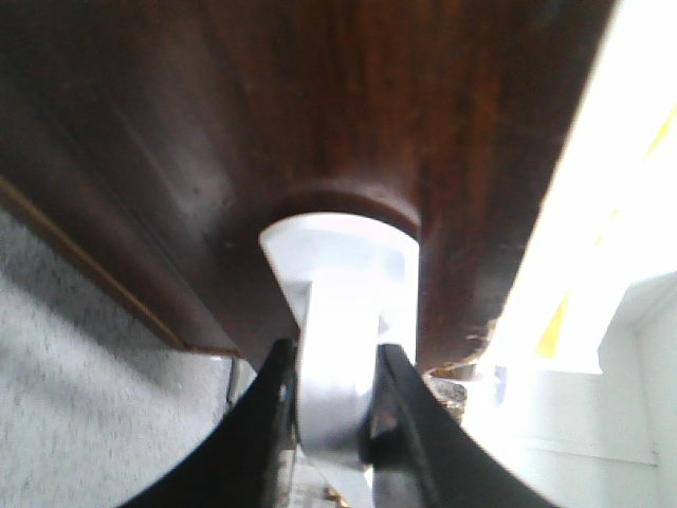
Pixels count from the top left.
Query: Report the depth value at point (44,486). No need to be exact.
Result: Maybe 25 cm.
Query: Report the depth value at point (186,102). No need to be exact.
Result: Maybe 8 cm.
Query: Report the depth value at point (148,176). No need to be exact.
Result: Maybe 10 cm.
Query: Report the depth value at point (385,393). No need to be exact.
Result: Maybe 9 cm.
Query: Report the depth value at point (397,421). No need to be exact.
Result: Maybe 8 cm.
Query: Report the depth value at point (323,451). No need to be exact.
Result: Maybe 9 cm.
